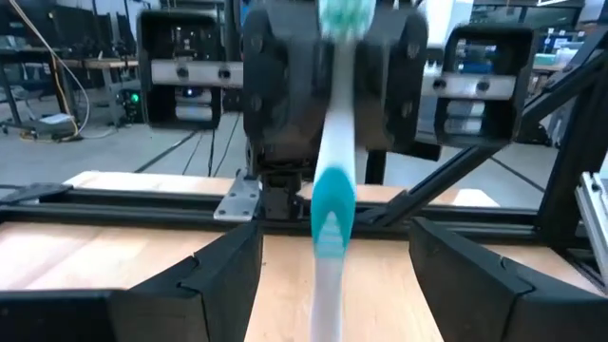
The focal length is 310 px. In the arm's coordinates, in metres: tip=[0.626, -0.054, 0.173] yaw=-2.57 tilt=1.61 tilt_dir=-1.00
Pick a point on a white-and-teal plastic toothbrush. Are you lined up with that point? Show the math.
White-and-teal plastic toothbrush: pixel (332, 190)
Spot straight below the gripper: below the picture
Error right in the picture ≈ -0.004 m
Error up in the picture ≈ -0.018 m, ignoring height (the point only appears above the landing spot because of the viewpoint)
Picture right, in the arm's axes = (cos(yaw), sin(yaw)) = (cos(-2.57), sin(-2.57)) = (-0.841, -0.541)
Picture up, in the arm's axes = (-sin(yaw), cos(yaw)) = (0.541, -0.841)
Move = error right * picture right + error up * picture up = -0.004 * (-0.841, -0.541) + (-0.018) * (0.541, -0.841) = (-0.006, 0.017) m
New position = tip + move = (0.626, -0.054) + (-0.006, 0.017) = (0.620, -0.037) m
Length of the move = sqrt((-0.006)^2 + 0.017^2) = 0.018 m
Lined up (within 0.02 m)? 0.018 < 0.02, so yes
